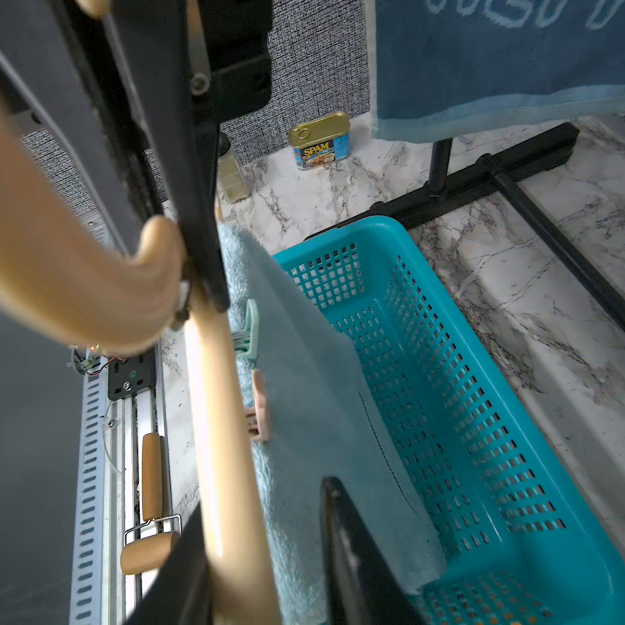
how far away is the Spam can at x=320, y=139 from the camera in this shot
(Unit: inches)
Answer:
22.6
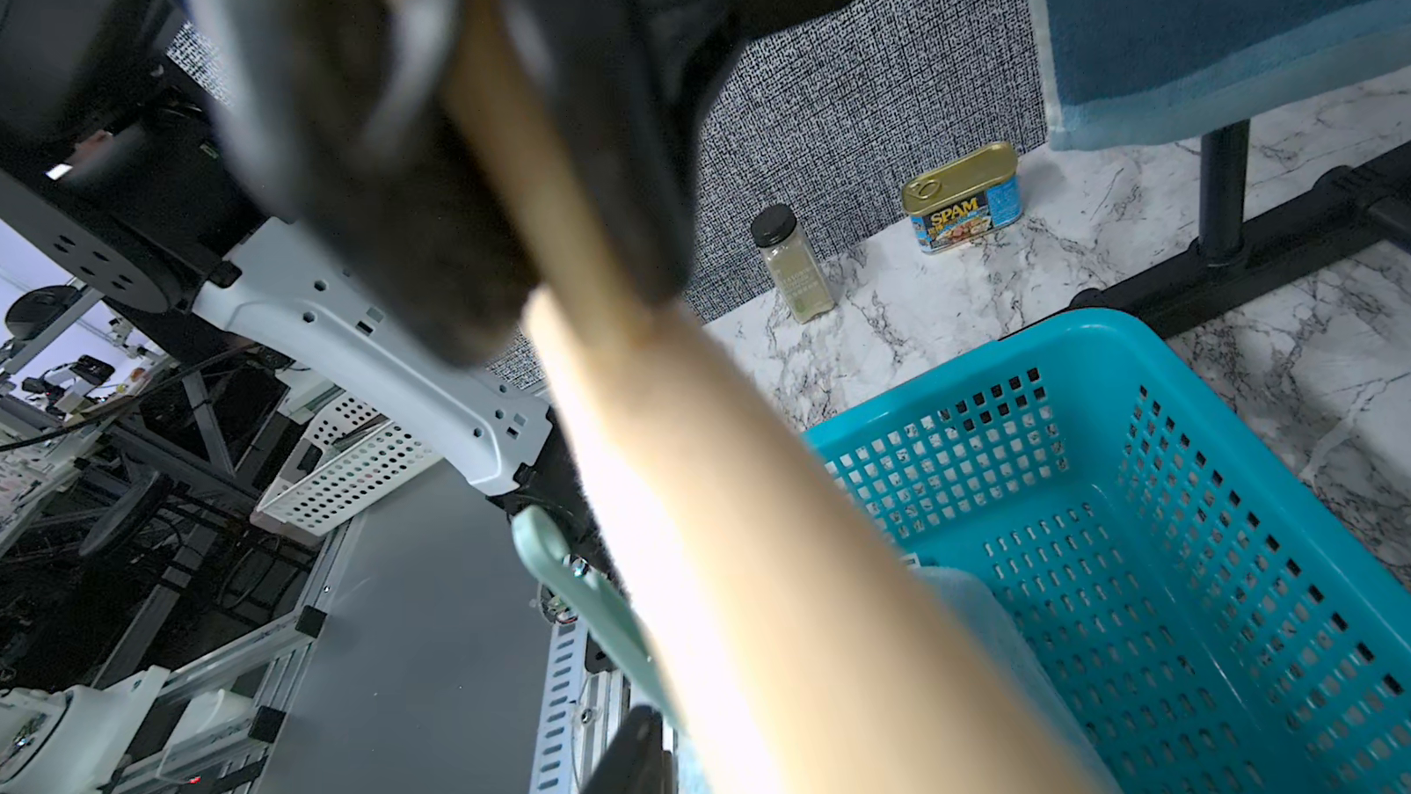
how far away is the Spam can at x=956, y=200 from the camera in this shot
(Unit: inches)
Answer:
20.9
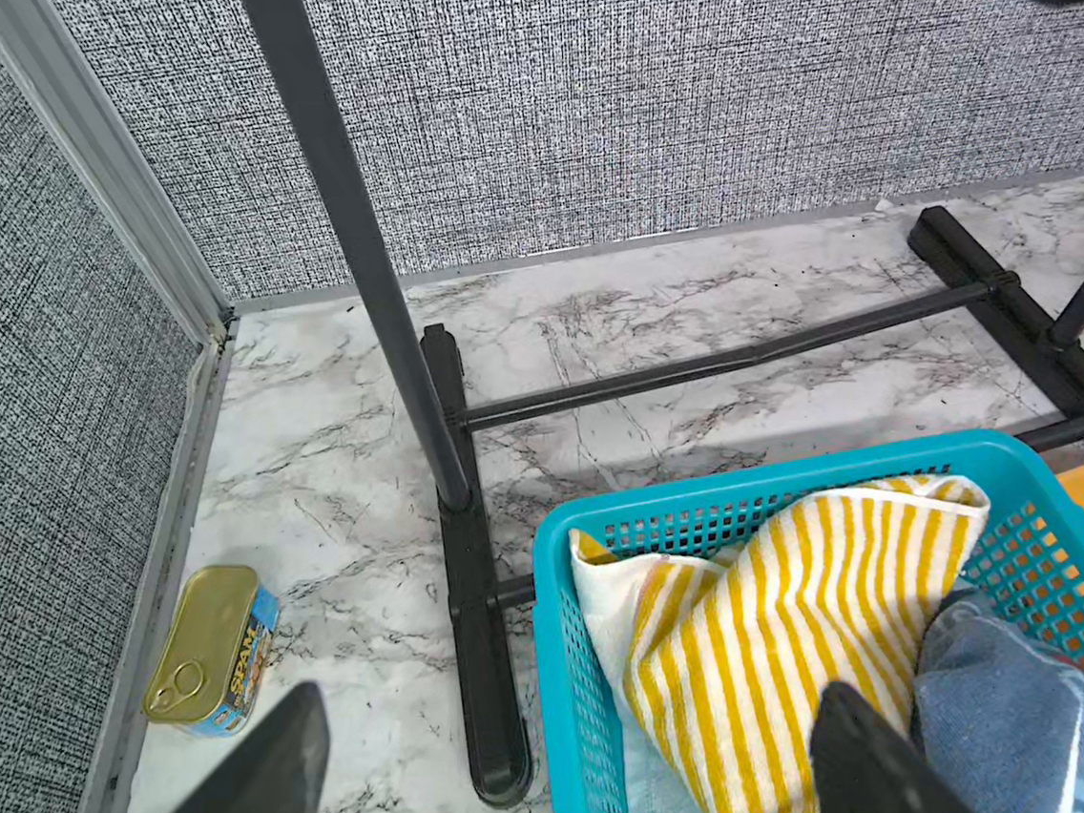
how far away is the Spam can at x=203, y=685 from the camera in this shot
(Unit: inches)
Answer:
16.3
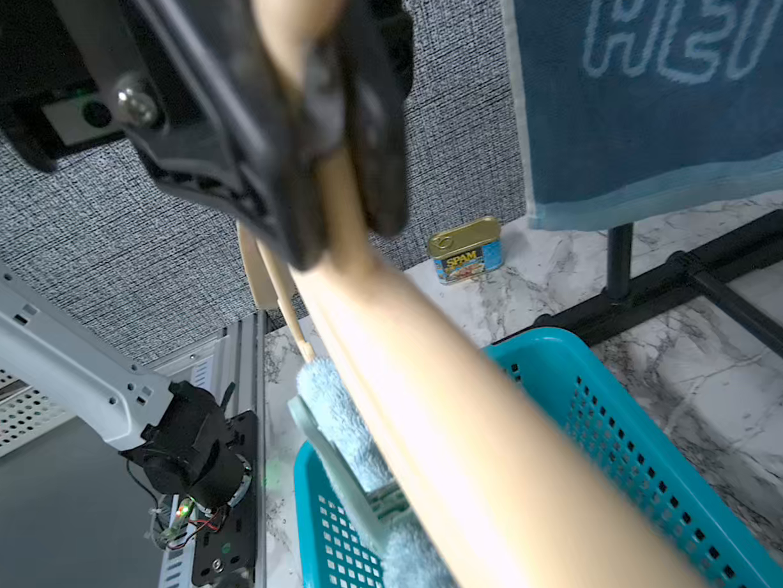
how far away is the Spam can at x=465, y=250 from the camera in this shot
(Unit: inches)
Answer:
23.1
